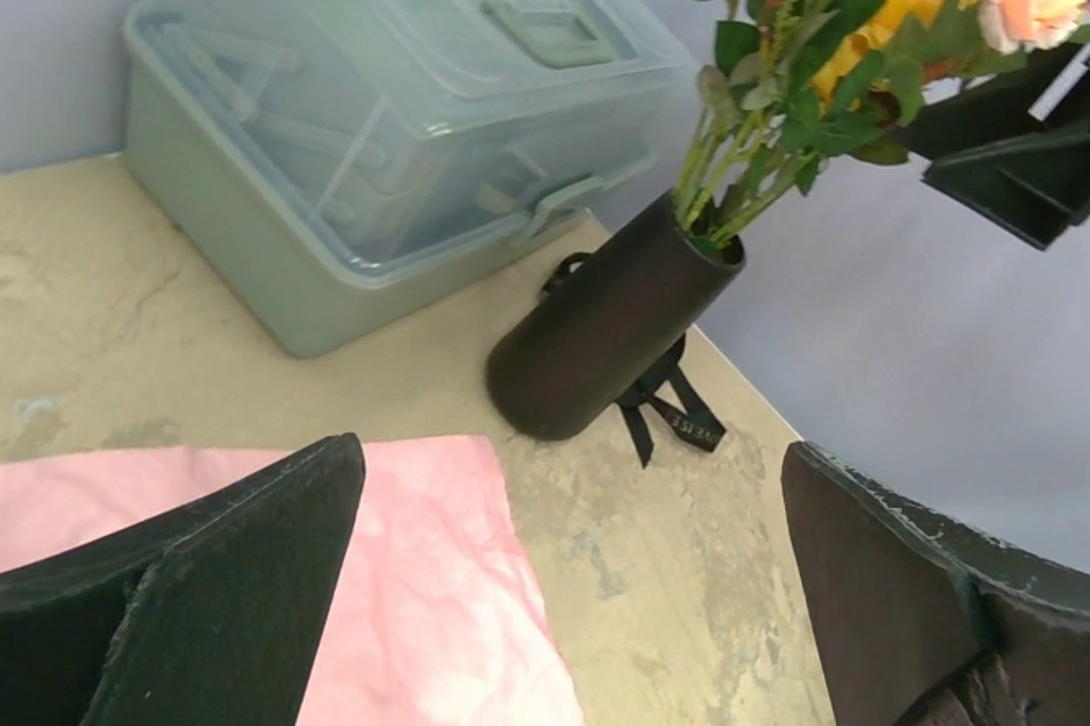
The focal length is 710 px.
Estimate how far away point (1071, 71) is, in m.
0.421
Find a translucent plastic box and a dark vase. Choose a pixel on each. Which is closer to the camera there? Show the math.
Translucent plastic box: at (405, 94), depth ≈ 35.8 cm
Dark vase: at (623, 307), depth ≈ 47.4 cm
Compare the depths: 35.8 < 47.4
Closer: translucent plastic box
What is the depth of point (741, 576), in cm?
61.8
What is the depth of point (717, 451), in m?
0.703
